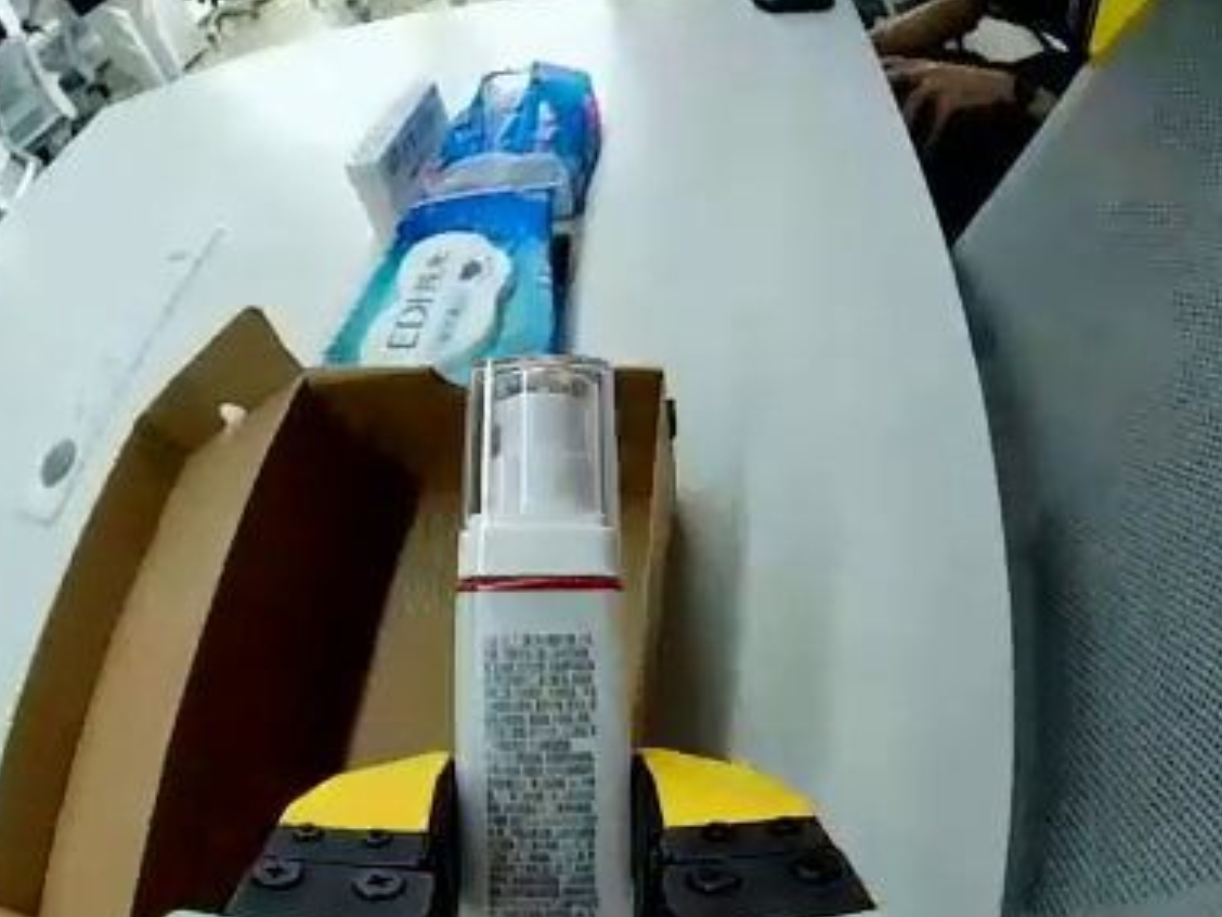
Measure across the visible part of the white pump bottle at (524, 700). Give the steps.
Physical size ≈ 2.8 cm
Edges: (453, 700), (632, 700)
Size in the image = 632 − 453 = 179 px
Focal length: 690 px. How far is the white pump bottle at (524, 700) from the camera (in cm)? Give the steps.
Distance from the camera = focal length × physical size / size in the image = 690 × 2.8 / 179 = 10.8 cm
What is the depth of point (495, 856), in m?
0.09
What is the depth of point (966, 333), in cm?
33.2
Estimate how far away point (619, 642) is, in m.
0.10
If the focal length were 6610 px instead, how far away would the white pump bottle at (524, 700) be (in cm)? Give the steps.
Distance from the camera = focal length × physical size / size in the image = 6610 × 2.8 / 179 = 103.4 cm
